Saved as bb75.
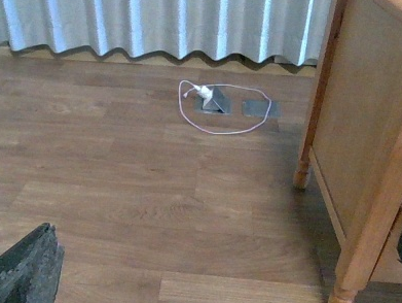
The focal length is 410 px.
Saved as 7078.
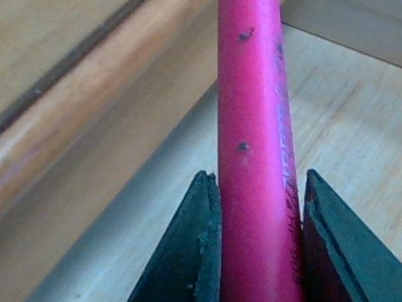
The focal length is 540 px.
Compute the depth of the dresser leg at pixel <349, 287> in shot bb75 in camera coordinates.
Maybe 0.66 m.
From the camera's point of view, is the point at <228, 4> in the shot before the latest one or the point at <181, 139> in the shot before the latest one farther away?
the point at <228, 4> in the shot before the latest one
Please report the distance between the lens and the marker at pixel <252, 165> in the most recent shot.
Approximately 0.10 m.
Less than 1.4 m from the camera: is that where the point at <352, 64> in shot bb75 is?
yes
